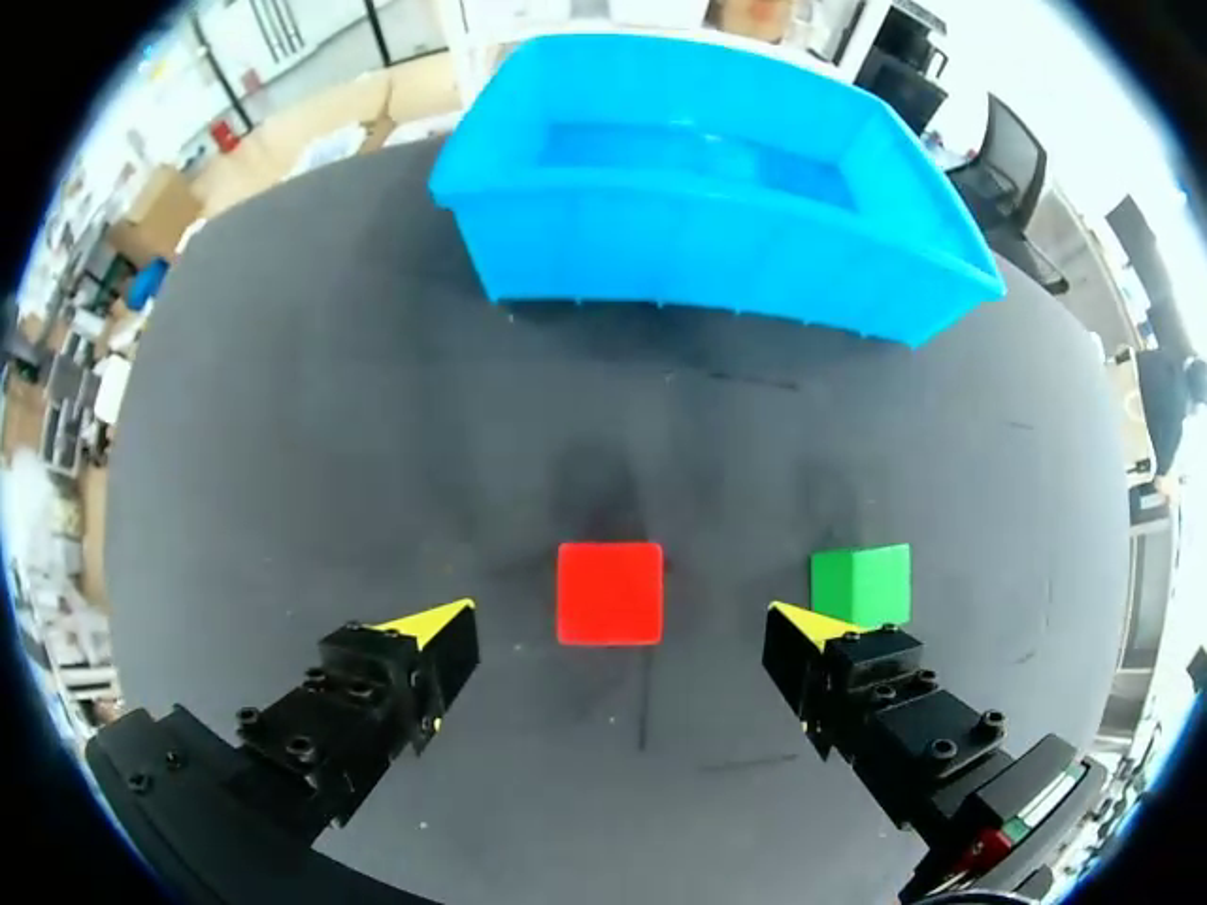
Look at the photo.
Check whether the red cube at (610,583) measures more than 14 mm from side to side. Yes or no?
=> Yes
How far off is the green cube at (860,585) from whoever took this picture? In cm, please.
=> Roughly 11 cm
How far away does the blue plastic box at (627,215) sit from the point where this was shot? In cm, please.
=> Roughly 11 cm
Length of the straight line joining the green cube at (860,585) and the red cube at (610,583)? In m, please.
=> Roughly 0.09 m
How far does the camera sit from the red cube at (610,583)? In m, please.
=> Roughly 0.11 m
